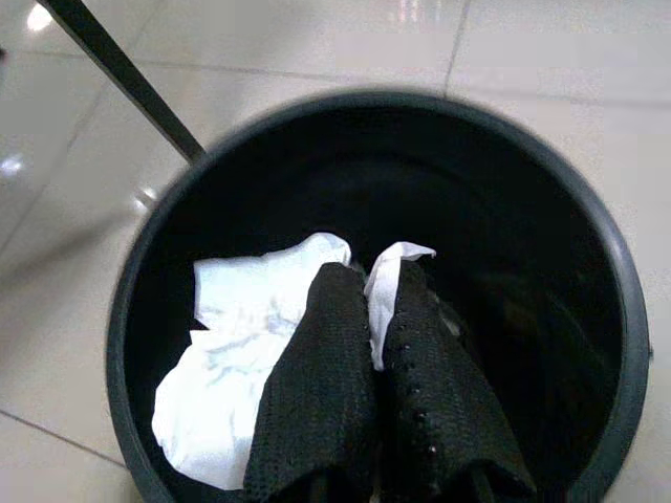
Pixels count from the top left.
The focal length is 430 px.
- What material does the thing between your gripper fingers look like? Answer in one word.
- Tissue
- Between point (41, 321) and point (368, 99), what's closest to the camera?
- Point (368, 99).
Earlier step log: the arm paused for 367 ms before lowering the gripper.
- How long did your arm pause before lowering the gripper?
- 367 ms
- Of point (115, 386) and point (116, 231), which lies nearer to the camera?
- Point (115, 386).
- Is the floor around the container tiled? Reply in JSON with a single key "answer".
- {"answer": "yes"}
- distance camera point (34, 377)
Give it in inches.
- Roughly 19 inches.
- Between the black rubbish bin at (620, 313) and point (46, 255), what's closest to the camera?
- The black rubbish bin at (620, 313).
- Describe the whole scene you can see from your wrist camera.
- I am looking down into a round black bin standing on a shiny, pale tiled floor. My dark, textured gripper fingers reach into it and pinch a piece of thin white material, with more crumpled white material lying beside them. A thin dark bar or leg runs down to the floor at the upper left, behind the bin.
